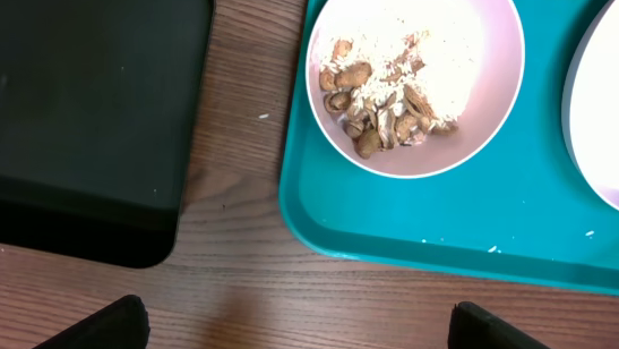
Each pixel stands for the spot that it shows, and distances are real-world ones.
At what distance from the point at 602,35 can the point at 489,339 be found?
0.816ft

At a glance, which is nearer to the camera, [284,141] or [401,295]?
[284,141]

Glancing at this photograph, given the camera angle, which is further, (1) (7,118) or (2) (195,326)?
(2) (195,326)

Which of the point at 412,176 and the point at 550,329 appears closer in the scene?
the point at 412,176

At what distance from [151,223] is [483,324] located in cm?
23.6

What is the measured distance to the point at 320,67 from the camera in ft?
0.746

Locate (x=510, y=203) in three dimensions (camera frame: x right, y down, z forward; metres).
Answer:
(0.151, 0.022, 0.277)

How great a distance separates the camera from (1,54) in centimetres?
22.6

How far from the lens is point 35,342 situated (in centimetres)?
28.1

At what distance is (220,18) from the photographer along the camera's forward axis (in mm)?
233

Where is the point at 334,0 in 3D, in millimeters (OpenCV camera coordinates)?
(13, -91, 194)

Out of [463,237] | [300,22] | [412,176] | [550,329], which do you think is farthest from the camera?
[550,329]

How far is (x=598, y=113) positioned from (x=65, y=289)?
0.406m

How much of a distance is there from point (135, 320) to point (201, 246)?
0.617 ft

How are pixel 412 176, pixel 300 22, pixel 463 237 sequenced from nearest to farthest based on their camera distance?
pixel 412 176, pixel 300 22, pixel 463 237

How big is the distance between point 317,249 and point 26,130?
0.693ft

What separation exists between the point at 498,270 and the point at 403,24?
19.1 cm

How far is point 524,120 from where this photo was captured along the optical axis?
0.262 meters

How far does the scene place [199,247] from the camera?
27.0 cm

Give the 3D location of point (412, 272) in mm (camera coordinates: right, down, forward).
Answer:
(81, 77, 288)

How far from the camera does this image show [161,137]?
0.246m

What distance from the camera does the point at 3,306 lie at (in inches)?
10.65

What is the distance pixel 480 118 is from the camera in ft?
0.732
